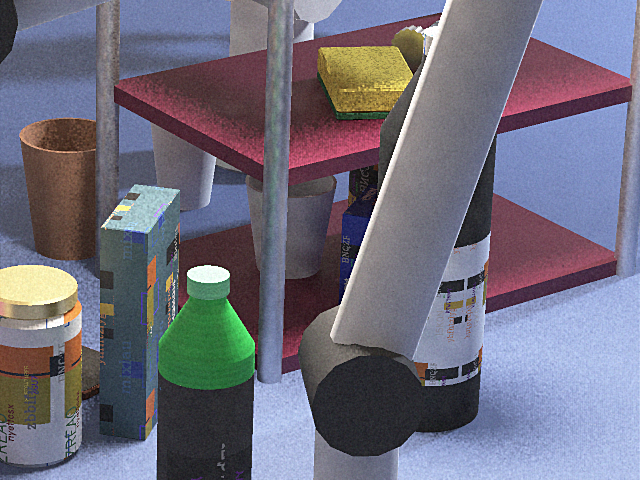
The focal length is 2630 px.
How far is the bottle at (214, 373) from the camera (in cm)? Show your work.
True size ~ 6.8 cm
Edges: (158, 372), (254, 374)
Size in the image = sqrt((254 - 158)**2 + (374 - 372)**2) = 96 px
Distance = focal length * true size / size in the image = 2630 * 6.8 / 96 = 186.3 cm
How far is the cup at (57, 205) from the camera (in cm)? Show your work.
True size ~ 12.7 cm
Edges: (57, 259), (58, 118)
Size in the image = sqrt((58 - 57)**2 + (259 - 118)**2) = 141 px
Distance = focal length * true size / size in the image = 2630 * 12.7 / 141 = 236.9 cm
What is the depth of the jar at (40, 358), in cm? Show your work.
True size ~ 14.8 cm
Edges: (40, 466), (41, 266)
Size in the image = sqrt((41 - 40)**2 + (466 - 266)**2) = 200 px
Distance = focal length * true size / size in the image = 2630 * 14.8 / 200 = 194.6 cm
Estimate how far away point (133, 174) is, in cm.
250.3
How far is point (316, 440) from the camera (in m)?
1.785
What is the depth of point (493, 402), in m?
2.085
